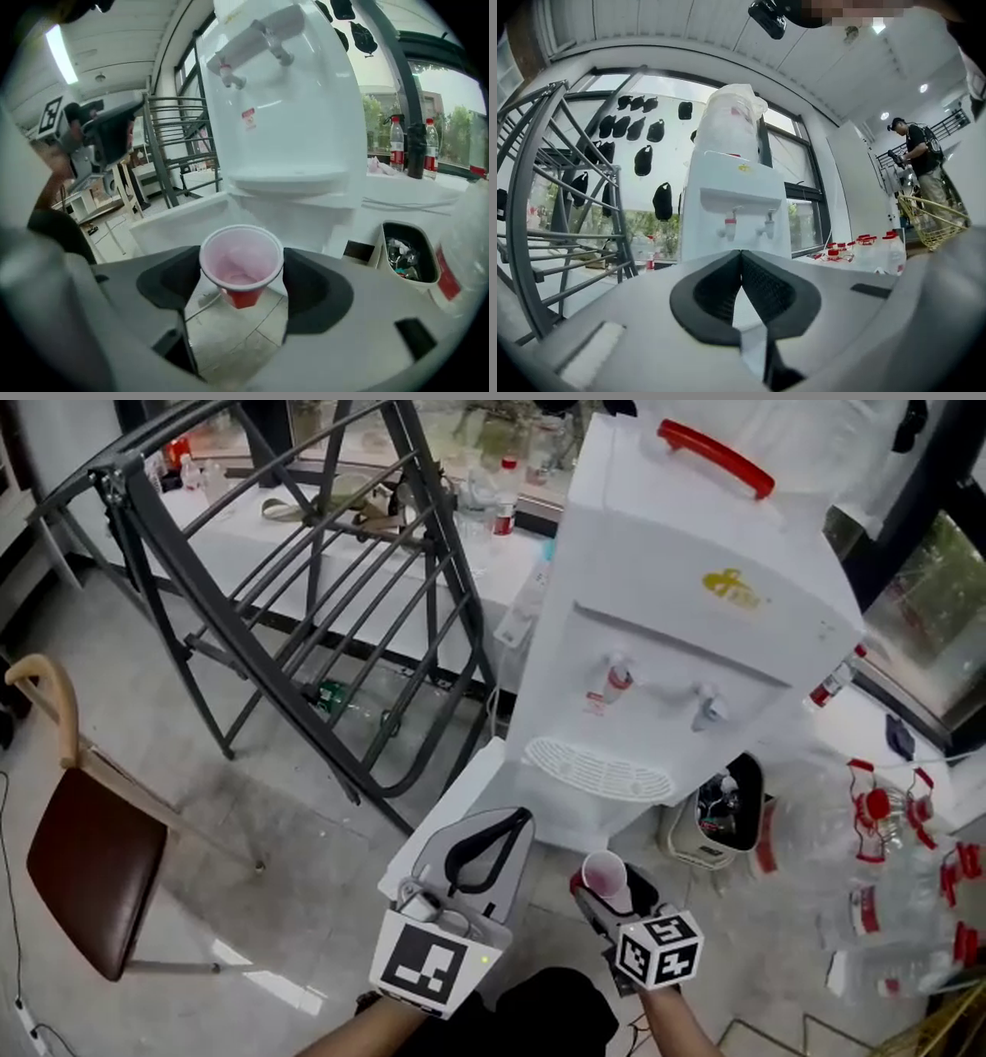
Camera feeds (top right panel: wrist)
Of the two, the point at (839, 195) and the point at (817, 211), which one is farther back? point at (817, 211)
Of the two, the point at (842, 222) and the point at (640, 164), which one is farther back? point at (842, 222)
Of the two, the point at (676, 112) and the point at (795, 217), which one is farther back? point at (795, 217)
